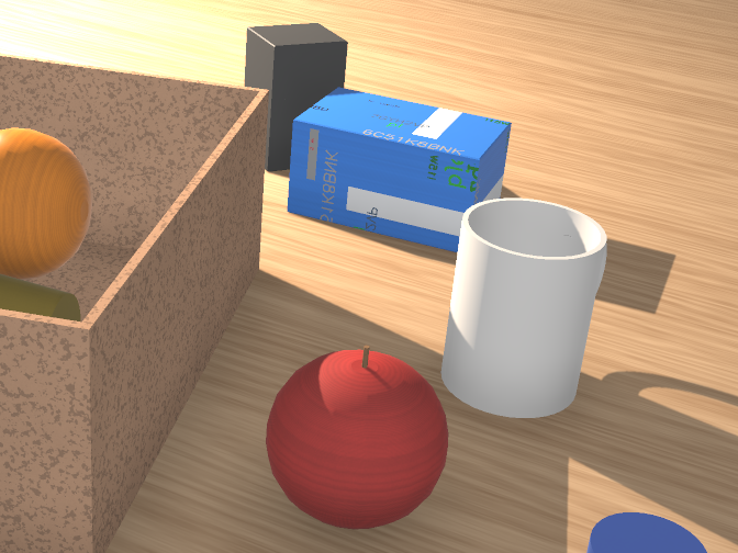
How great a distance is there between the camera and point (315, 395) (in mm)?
525

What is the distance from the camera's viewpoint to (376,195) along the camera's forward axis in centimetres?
83.0

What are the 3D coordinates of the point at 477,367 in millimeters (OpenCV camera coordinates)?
(57, 48, 646)

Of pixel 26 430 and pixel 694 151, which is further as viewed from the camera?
pixel 694 151

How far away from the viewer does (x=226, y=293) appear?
0.693 m

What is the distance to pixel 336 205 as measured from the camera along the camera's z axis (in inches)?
33.22

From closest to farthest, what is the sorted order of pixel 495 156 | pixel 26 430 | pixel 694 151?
pixel 26 430
pixel 495 156
pixel 694 151

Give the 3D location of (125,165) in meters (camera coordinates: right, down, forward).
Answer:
(-0.152, -0.069, 0.756)

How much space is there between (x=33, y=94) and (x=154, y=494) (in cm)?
29.8

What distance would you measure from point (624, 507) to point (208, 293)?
23.9 centimetres

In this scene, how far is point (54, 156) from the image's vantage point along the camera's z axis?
1.992 ft

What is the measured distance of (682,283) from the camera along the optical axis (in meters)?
0.816

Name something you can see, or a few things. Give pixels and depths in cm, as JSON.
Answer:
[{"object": "box", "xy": [394, 166], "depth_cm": 81.6}, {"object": "mug", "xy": [522, 306], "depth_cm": 62.1}]

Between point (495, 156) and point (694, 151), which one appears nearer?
point (495, 156)

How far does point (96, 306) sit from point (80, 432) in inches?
2.02

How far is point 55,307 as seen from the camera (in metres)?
0.584

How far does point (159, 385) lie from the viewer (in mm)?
575

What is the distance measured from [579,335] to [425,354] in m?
0.099
